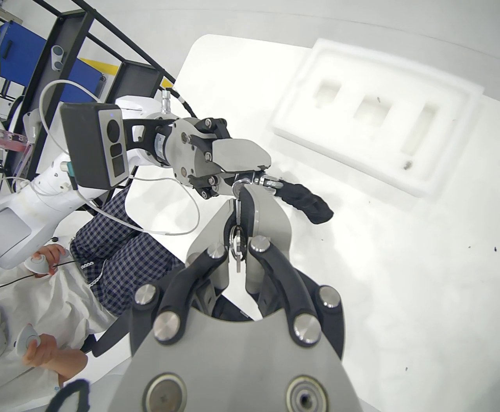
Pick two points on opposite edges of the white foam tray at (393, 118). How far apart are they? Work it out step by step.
Actual size ~ 21.4 cm
Edge pixels: (350, 166), (399, 57)
Apparent size = sqrt((399 - 350)**2 + (166 - 57)**2) = 120 px
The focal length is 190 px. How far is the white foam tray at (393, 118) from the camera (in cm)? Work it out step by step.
Depth = focal length * actual size / apparent size = 190 * 21.4 / 120 = 33.9 cm
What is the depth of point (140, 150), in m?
0.255
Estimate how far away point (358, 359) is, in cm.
33.1
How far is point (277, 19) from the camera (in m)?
1.111
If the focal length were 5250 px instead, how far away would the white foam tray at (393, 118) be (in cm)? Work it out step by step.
Depth = focal length * actual size / apparent size = 5250 * 21.4 / 120 = 936.2 cm
